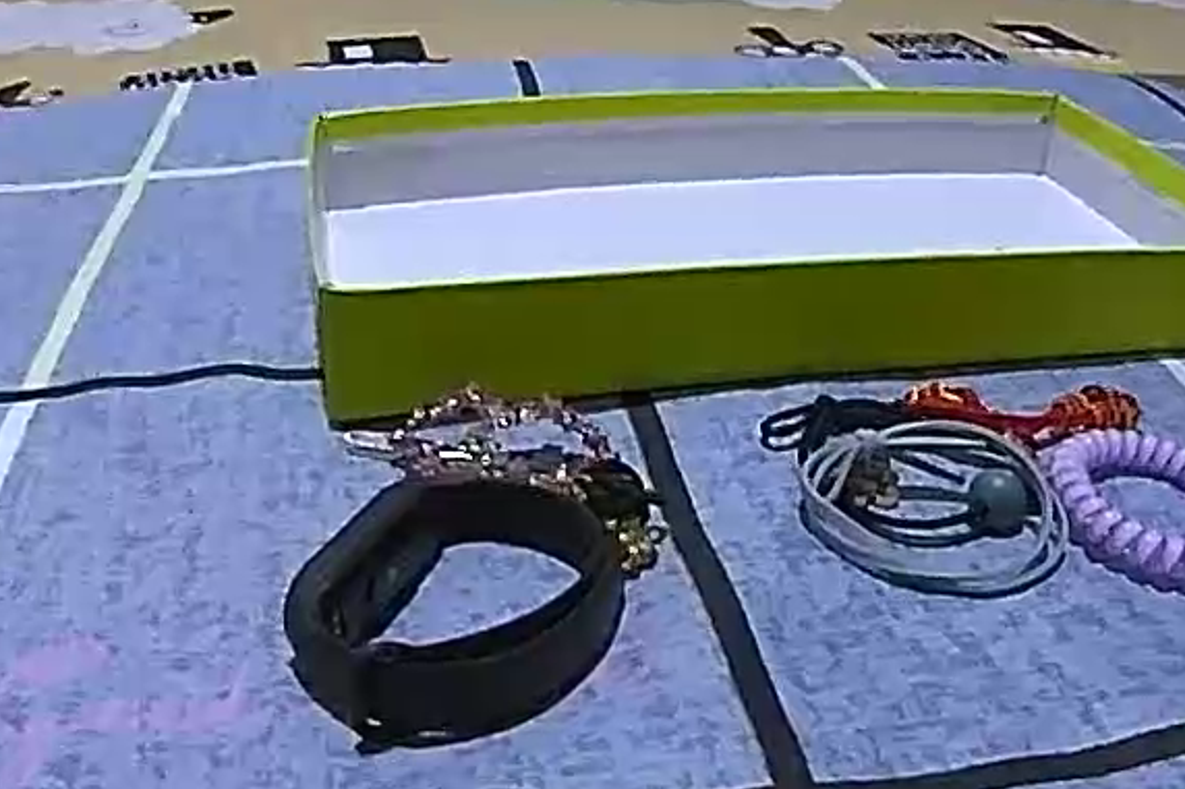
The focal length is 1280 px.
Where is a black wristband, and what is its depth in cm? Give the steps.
Pixel: (469, 684)
Opposite edges: (284, 624), (622, 595)
Size in the image = sqrt((622 - 284)**2 + (624 - 595)**2) = 339 px
True size ~ 6.1 cm
Distance from the camera = focal length * true size / size in the image = 1280 * 6.1 / 339 = 23.0 cm
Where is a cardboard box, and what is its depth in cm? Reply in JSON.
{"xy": [860, 208], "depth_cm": 43.1}
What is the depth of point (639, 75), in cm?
54.9
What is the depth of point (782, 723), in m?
0.216
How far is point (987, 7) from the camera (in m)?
1.085
